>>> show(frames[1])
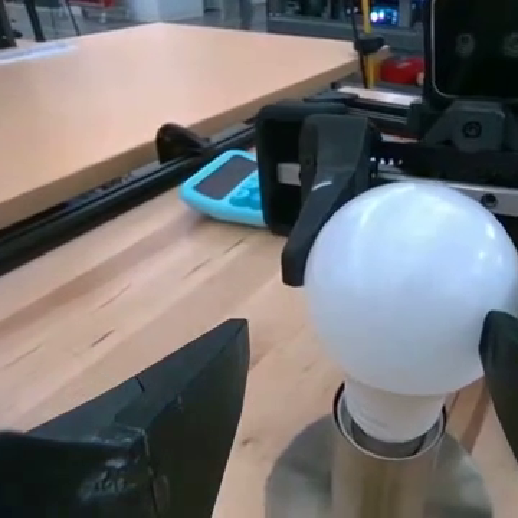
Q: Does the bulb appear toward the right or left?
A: right
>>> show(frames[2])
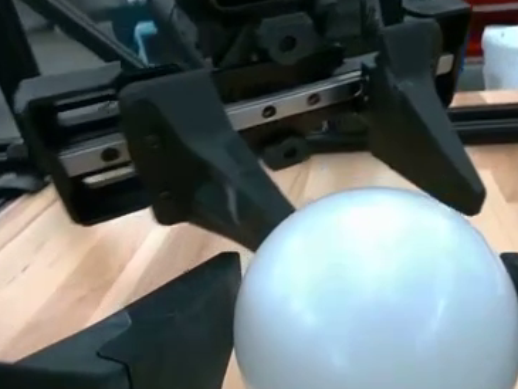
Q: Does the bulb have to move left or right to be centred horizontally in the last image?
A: left
